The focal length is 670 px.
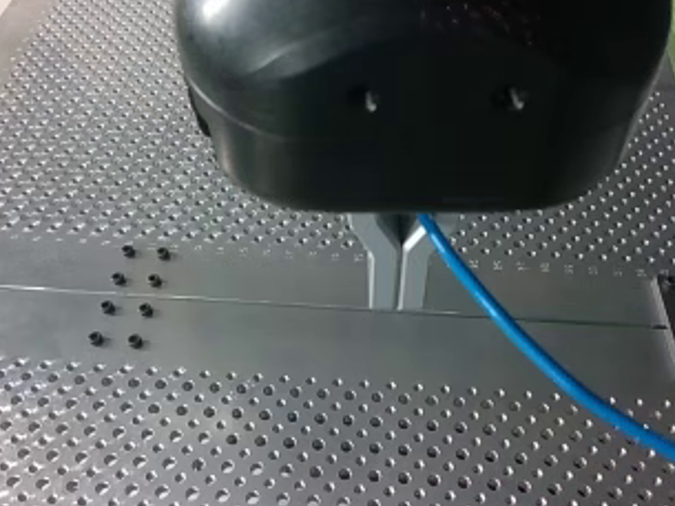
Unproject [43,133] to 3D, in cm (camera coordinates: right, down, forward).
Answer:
(-29.5, -12.0, 68.4)

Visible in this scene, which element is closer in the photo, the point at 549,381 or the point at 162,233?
the point at 549,381

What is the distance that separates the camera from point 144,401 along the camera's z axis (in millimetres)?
487

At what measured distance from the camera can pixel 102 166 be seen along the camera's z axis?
65.3 centimetres

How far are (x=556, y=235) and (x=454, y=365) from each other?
0.171 meters

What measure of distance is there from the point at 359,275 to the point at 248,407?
149mm

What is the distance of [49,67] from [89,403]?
43.9 centimetres

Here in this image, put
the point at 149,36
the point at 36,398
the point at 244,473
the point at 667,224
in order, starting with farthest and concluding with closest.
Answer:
the point at 149,36 > the point at 667,224 > the point at 36,398 > the point at 244,473

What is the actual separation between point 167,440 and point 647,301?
392 mm

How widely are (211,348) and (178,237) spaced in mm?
122

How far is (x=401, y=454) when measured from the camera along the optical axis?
462mm

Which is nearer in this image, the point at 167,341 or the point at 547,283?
the point at 167,341

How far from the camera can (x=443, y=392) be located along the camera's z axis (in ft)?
1.620

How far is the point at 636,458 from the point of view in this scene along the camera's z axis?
46.0cm

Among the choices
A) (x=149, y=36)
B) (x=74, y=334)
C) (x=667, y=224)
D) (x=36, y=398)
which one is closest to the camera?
(x=36, y=398)

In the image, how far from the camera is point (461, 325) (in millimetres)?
532

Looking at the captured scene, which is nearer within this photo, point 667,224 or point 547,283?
point 547,283

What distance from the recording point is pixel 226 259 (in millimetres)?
576

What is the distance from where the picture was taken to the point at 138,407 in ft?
1.588

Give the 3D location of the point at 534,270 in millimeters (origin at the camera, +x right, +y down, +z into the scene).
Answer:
(167, 15, 569)

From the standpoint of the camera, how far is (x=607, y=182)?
2.106ft

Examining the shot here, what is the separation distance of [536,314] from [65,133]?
488mm

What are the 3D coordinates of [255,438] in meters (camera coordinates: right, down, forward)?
(-0.057, 0.130, 0.468)
